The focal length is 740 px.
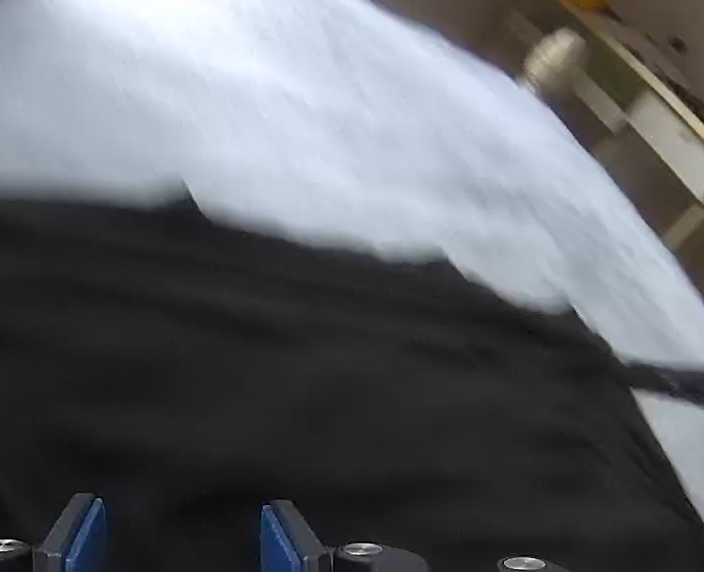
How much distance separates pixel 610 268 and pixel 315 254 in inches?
18.47

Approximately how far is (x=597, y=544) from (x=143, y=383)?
246 millimetres

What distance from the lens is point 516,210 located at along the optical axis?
0.657 m

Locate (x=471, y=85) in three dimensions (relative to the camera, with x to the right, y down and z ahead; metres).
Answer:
(0.162, -0.260, 0.936)

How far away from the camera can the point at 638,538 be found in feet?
1.241

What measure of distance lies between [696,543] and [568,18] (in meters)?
1.510

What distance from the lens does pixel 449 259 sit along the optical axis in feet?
1.581

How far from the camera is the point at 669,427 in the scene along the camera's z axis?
1.766 feet

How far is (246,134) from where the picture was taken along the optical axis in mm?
435

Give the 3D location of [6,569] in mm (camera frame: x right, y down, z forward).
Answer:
(-47, 39, 89)

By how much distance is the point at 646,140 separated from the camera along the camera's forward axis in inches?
60.12

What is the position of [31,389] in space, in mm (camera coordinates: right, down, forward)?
(-95, 30, 204)

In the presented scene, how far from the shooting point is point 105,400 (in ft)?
0.717

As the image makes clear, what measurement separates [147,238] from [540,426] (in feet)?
0.745

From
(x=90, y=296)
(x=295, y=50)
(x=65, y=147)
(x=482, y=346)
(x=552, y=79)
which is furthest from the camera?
(x=552, y=79)

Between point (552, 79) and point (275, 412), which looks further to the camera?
point (552, 79)

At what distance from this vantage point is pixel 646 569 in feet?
1.196

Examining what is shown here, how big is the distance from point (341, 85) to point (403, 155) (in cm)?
9.0

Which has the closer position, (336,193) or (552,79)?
(336,193)

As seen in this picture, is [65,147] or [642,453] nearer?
[65,147]

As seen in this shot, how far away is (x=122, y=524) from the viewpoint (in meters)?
0.194

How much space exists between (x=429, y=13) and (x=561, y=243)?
124.7cm

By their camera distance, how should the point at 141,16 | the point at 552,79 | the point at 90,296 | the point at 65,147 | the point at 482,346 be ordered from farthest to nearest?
the point at 552,79
the point at 141,16
the point at 482,346
the point at 65,147
the point at 90,296
